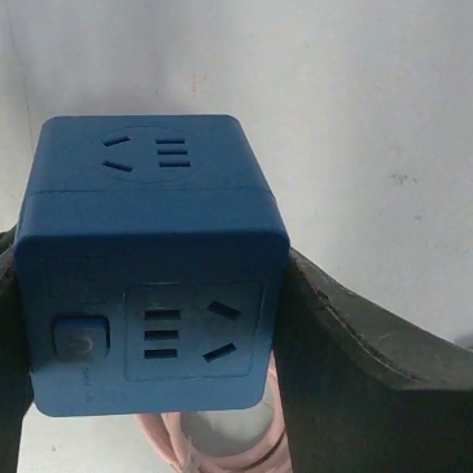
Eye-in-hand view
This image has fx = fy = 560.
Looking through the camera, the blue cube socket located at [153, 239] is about 114 millimetres away.
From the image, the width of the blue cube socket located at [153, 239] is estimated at 57 millimetres.
